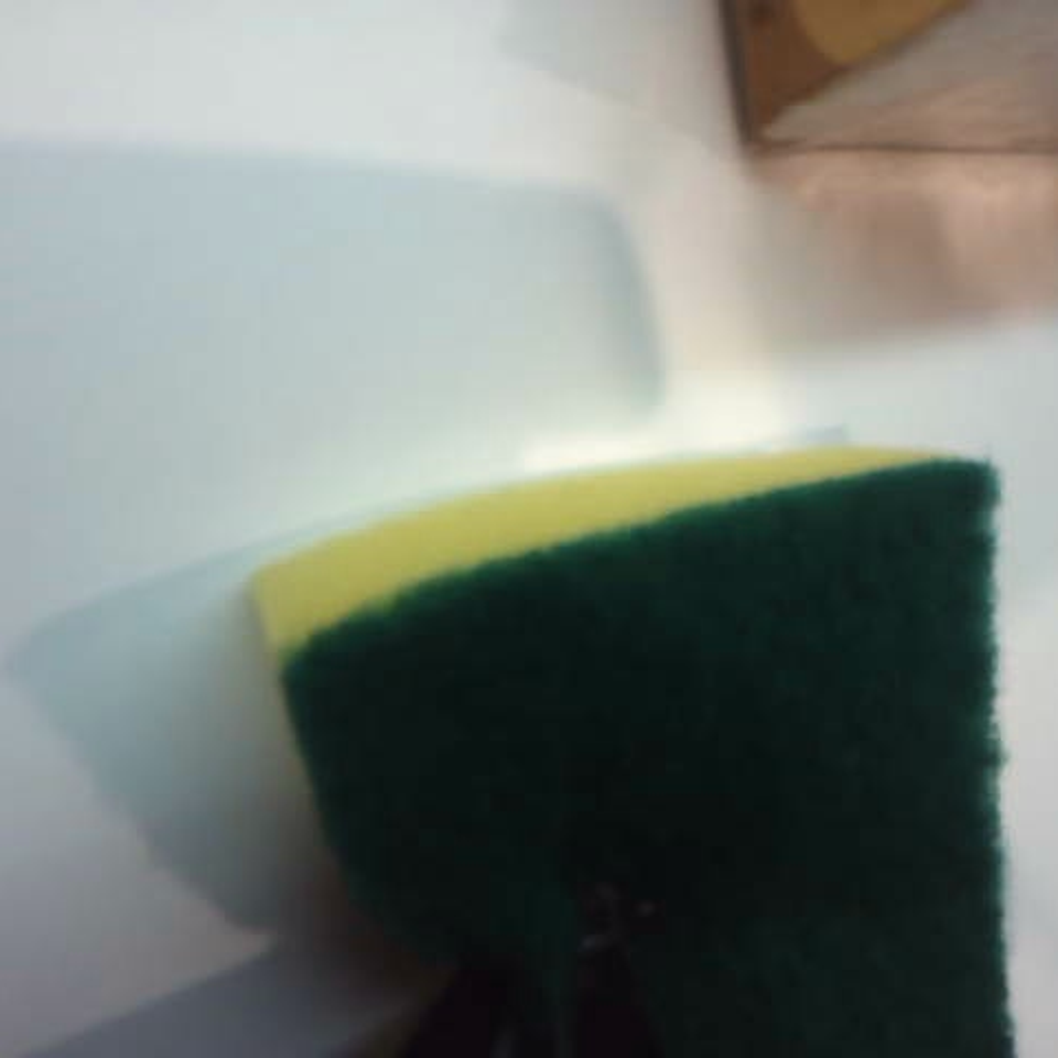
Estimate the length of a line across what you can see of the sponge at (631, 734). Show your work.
True size ≈ 5.4 cm
Edges: (624, 469), (638, 980)
Apparent size = √((638 − 624)² + (980 − 469)²) = 511 px
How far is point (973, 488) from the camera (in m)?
0.096
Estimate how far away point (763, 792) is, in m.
0.088
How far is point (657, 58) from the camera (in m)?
0.118
